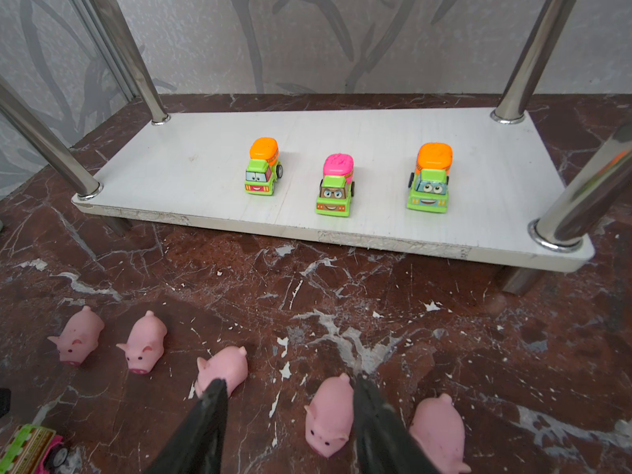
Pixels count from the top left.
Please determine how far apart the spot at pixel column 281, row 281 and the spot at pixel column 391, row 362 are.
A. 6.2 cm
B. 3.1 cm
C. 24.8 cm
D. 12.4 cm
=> D
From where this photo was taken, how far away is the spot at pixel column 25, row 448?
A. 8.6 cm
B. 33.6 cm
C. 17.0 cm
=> C
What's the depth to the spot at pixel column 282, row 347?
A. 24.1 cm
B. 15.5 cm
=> A
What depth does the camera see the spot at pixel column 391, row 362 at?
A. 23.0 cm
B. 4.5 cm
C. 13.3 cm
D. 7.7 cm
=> A
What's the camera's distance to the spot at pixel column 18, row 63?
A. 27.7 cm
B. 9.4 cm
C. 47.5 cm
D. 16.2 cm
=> C
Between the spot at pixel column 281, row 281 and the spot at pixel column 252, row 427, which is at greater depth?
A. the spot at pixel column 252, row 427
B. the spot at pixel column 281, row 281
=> B
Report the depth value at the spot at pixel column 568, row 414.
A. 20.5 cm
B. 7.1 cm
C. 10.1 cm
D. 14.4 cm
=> A
